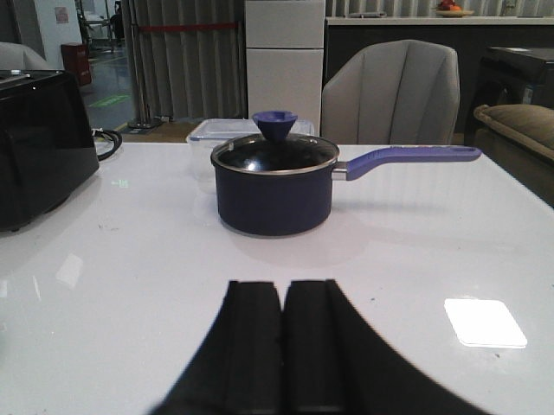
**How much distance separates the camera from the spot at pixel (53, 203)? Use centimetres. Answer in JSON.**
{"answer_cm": 61.2}

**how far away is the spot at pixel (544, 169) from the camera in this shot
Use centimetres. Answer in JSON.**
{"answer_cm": 128.9}

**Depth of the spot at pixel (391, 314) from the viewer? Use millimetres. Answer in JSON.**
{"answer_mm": 414}

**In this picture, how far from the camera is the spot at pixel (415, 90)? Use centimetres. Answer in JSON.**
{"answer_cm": 154.4}

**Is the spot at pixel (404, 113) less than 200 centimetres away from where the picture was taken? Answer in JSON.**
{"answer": true}

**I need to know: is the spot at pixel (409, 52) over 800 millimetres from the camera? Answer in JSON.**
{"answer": true}

